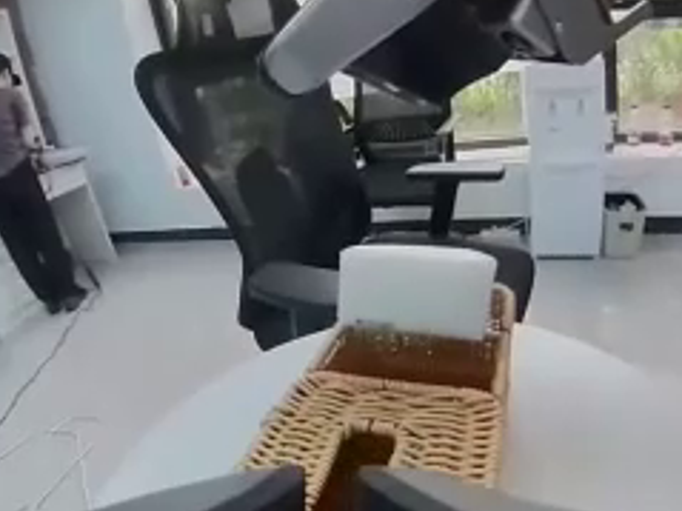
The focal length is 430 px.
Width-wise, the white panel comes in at 5.9 cm.
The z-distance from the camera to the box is 22.3 cm.
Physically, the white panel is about 10.8 cm in length.
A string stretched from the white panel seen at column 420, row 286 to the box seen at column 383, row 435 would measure 10.2 cm.
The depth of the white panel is 28.2 cm.
